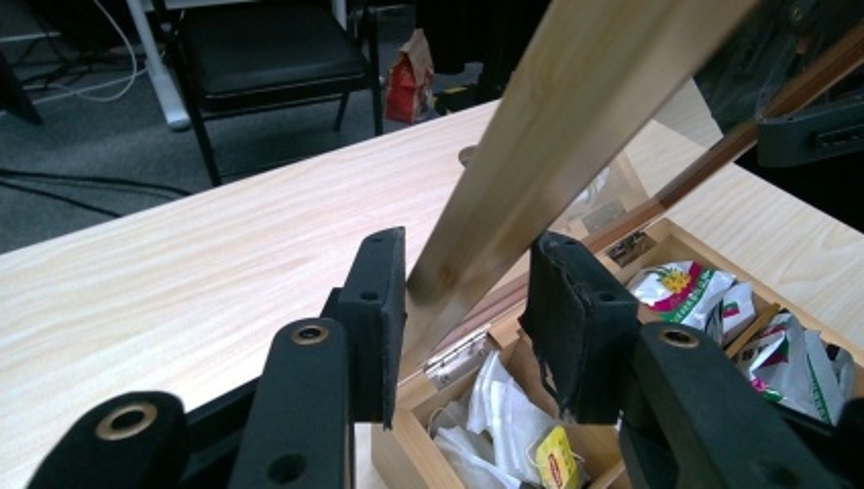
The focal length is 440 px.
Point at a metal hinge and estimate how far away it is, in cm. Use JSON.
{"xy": [451, 365], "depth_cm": 20.6}
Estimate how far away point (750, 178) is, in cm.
47.1
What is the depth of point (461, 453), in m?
0.178
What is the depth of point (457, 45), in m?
1.623
